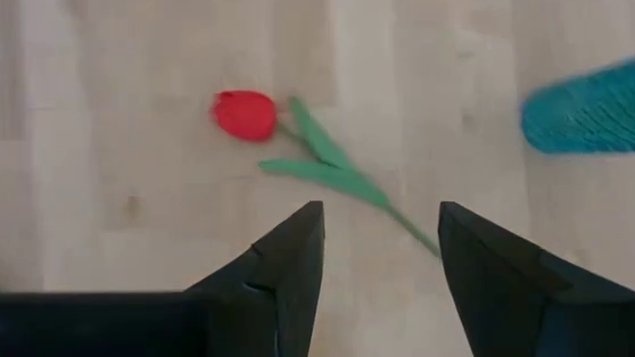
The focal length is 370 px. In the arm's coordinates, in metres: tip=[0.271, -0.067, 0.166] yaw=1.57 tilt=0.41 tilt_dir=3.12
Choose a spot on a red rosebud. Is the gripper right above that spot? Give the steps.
Red rosebud: at (244, 108)
Going straight down, the gripper lands at: (357, 189)
Offset right in the picture ≈ -0.081 m
Offset up in the picture ≈ 0.057 m
Picture right, in the arm's axes = (cos(yaw), sin(yaw)) = (cos(1.57), sin(1.57)) = (0.001, 1.000)
Picture up, in the arm's axes = (-sin(yaw), cos(yaw)) = (-1.000, 0.001)
Move = offset right * picture right + offset up * picture up = -0.081 * (0.001, 1.000) + 0.057 * (-1.000, 0.001) = (-0.057, -0.081) m
New position = tip + move = (0.271, -0.067) + (-0.057, -0.081) = (0.214, -0.148) m
Length of the move = sqrt((-0.057)^2 + (-0.081)^2) = 0.099 m
Lined up (within 0.02 m)? 0.099 >= 0.02, so no
